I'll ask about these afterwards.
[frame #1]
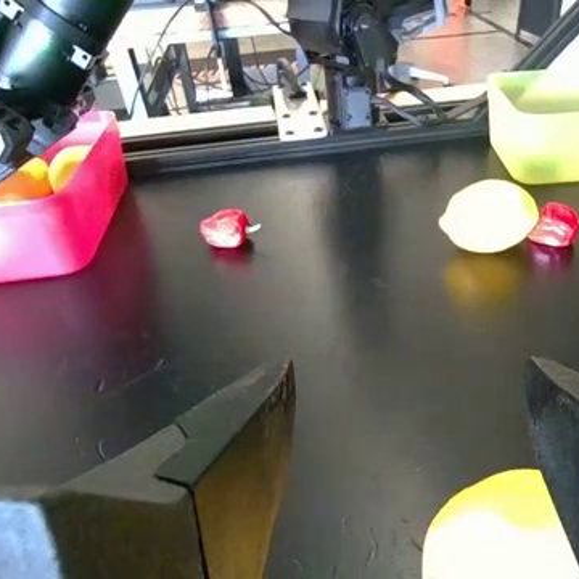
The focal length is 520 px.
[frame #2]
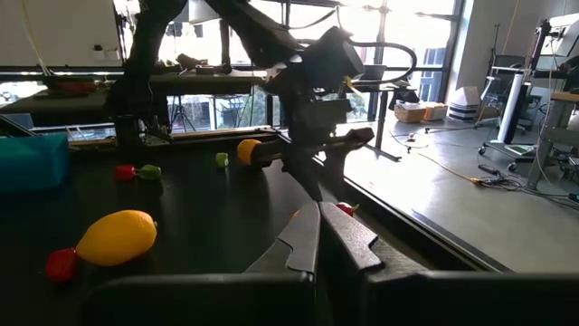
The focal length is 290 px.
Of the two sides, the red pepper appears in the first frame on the right.
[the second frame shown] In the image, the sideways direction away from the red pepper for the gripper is right.
